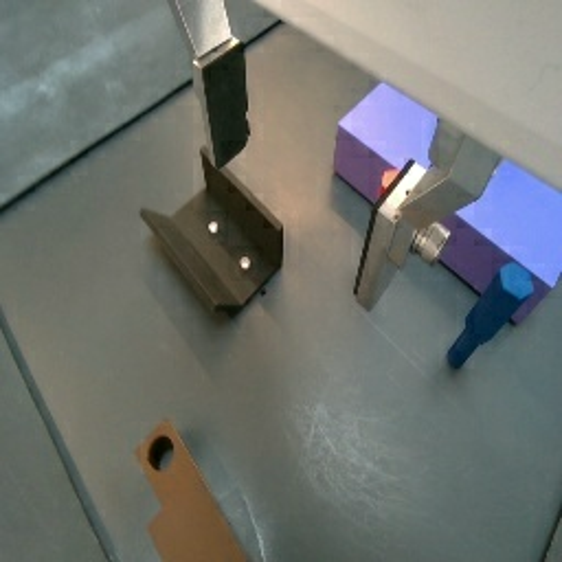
Say the depth of the board at x=391, y=128. Report lengths in mm. Answer in JSON.
Answer: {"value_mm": 369}
What's the camera depth reading for the fixture at x=220, y=246 in mm? Answer in JSON.
Answer: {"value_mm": 361}
How far is pixel x=130, y=214 beyond pixel x=385, y=354 as seen from the camera in mm? Answer in JSON.
Answer: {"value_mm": 73}
